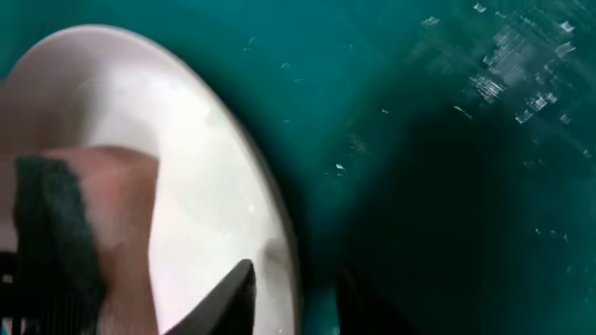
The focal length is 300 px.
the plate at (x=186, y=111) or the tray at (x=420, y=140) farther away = plate
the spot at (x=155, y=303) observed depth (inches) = 5.1
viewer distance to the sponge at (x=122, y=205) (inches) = 4.8
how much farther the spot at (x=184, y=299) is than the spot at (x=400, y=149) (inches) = 1.4
